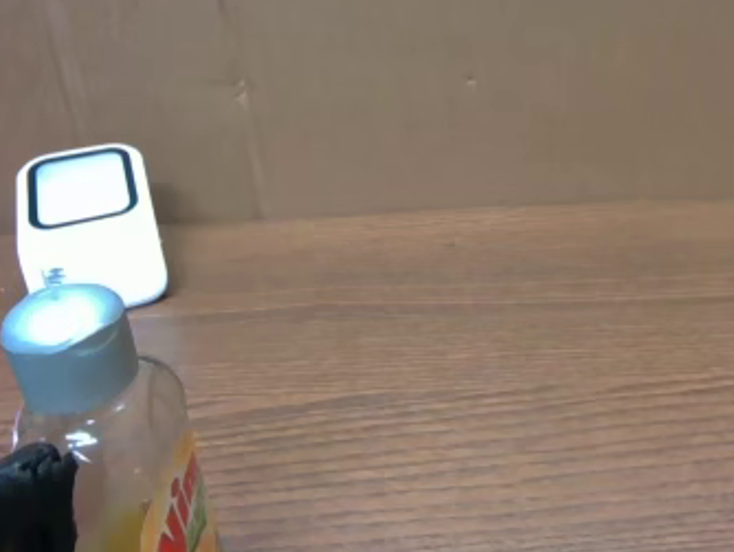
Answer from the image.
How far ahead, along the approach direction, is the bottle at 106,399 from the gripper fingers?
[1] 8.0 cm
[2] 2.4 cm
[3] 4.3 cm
[1]
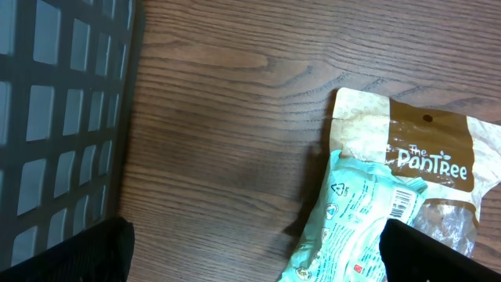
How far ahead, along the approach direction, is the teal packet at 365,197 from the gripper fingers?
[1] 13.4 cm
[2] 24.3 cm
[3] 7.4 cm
[3]
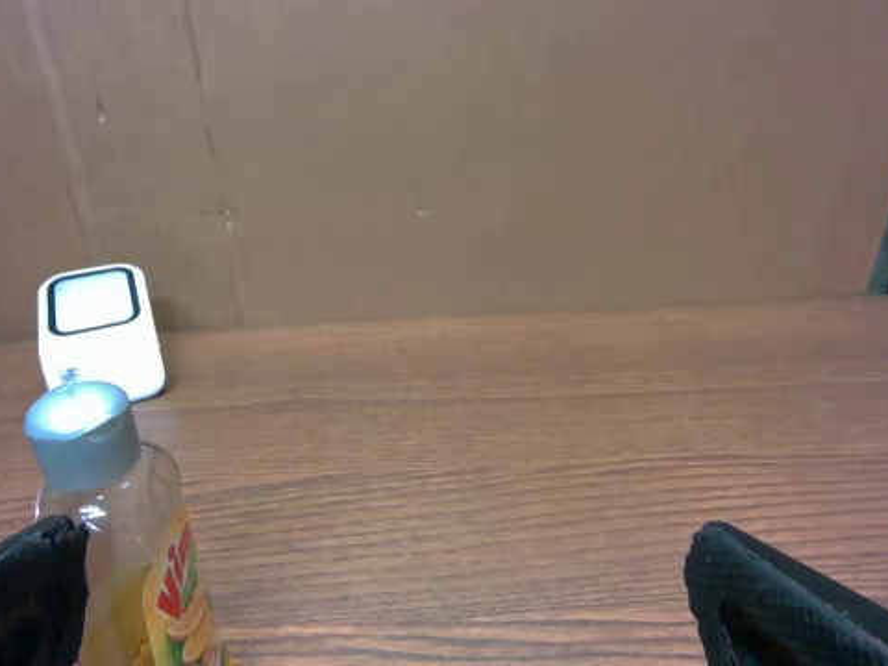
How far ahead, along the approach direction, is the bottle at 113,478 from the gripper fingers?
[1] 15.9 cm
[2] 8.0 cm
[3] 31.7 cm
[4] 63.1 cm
[2]
